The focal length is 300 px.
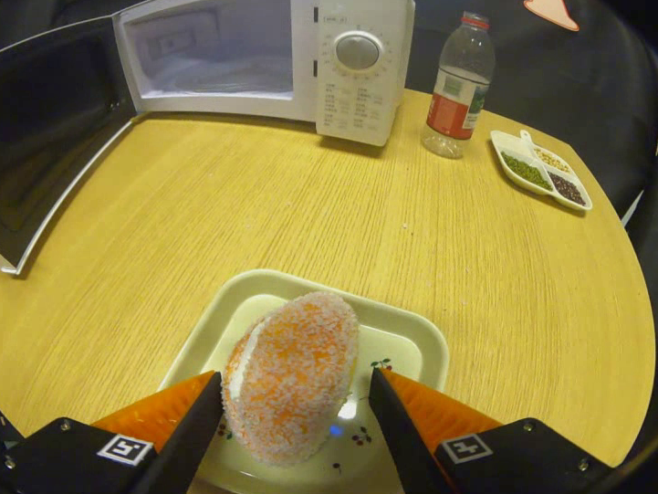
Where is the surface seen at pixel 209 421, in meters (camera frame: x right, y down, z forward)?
(-0.052, 0.090, 0.103)

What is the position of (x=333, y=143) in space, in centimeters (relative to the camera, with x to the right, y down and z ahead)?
(0.8, -13.7, 32.6)

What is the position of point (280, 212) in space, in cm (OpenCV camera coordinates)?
(-4.1, -3.4, 24.6)

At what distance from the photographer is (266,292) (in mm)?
190

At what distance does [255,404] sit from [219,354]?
69 millimetres

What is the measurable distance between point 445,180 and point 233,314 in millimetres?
258

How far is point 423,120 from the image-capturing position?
0.401 meters

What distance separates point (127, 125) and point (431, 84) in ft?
2.017

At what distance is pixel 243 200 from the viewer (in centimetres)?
25.3

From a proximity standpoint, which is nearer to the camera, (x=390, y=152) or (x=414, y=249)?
(x=414, y=249)

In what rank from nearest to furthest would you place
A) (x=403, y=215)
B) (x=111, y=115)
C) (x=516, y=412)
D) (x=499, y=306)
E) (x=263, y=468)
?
1. (x=263, y=468)
2. (x=516, y=412)
3. (x=499, y=306)
4. (x=403, y=215)
5. (x=111, y=115)

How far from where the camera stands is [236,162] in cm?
29.3

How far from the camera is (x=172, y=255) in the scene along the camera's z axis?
0.684 feet

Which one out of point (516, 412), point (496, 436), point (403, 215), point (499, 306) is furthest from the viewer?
point (403, 215)

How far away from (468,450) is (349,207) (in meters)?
0.222

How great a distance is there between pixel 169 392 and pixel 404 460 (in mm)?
107

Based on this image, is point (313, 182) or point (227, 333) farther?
point (313, 182)

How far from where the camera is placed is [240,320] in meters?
0.176

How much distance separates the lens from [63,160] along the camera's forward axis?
216mm

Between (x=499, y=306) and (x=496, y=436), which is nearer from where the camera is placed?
(x=496, y=436)

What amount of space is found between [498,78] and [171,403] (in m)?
0.785

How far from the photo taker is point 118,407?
12.3 cm

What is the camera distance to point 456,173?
0.308 metres
